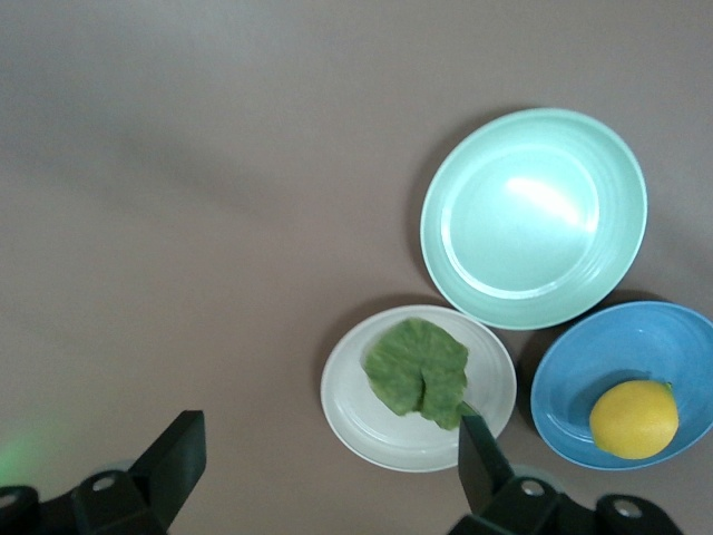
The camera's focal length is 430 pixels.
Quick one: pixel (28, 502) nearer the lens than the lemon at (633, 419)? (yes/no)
Yes
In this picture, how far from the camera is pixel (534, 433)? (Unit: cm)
Approximately 48.0 centimetres.
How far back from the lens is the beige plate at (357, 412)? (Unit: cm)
Approximately 46.4 centimetres.
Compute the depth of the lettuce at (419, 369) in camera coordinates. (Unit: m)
Looks like 0.437 metres.
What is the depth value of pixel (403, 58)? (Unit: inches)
Around 14.4 inches.
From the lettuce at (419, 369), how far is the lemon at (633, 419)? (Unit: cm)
Straight line: 21.2 centimetres.
